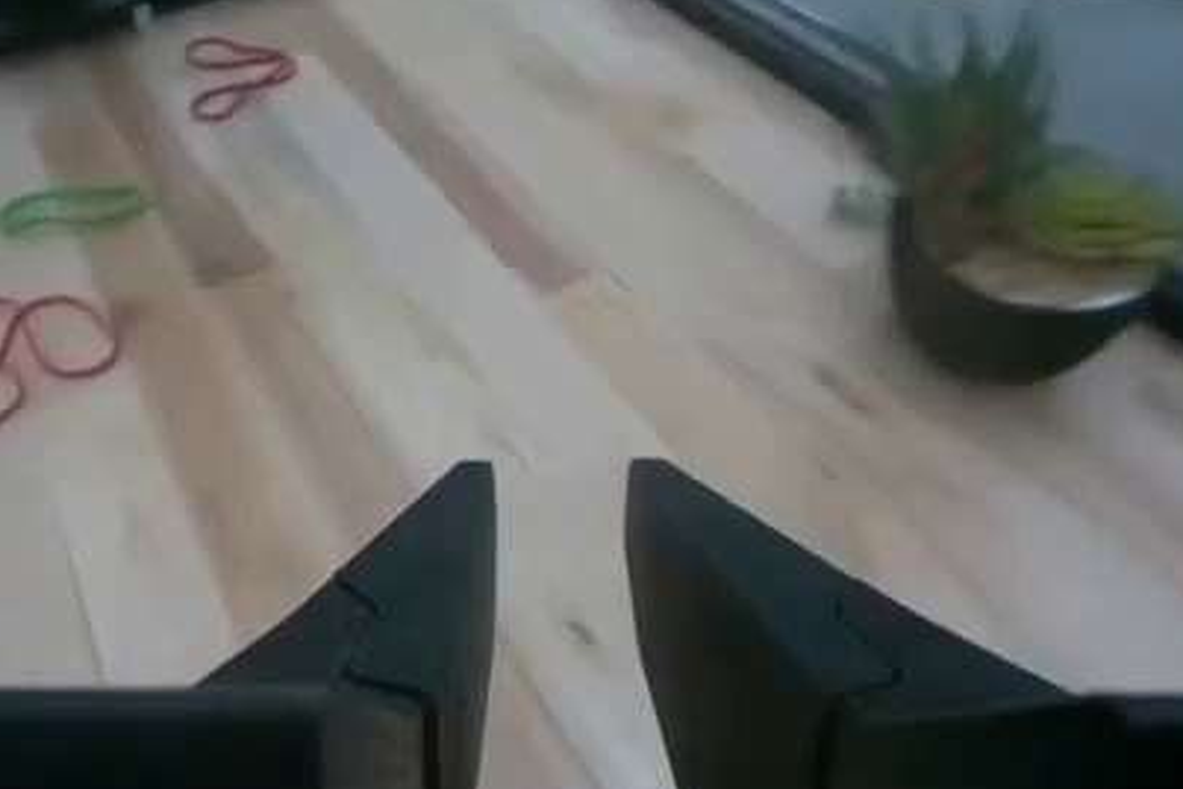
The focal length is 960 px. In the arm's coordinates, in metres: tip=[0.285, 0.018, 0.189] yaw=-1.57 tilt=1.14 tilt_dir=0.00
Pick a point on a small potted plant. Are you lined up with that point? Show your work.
Small potted plant: pixel (1040, 236)
Where the gripper would land if it went straight down: below the picture
Gap right in the picture ≈ 0.198 m
Gap up in the picture ≈ 0.210 m
Picture right, in the arm's axes = (cos(yaw), sin(yaw)) = (cos(-1.57), sin(-1.57)) = (0.001, -1.000)
Picture up, in the arm's axes = (-sin(yaw), cos(yaw)) = (1.000, 0.001)
Move = gap right × picture right + gap up × picture up = 0.198 × (0.001, -1.000) + 0.210 × (1.000, 0.001) = (0.210, -0.198) m
New position = tip + move = (0.285, 0.018) + (0.210, -0.198) = (0.495, -0.180) m
Length of the move = √(0.210² + (-0.198)²) = 0.289 m
Lined up (within 0.02 m)? 0.289 ≥ 0.02, so no
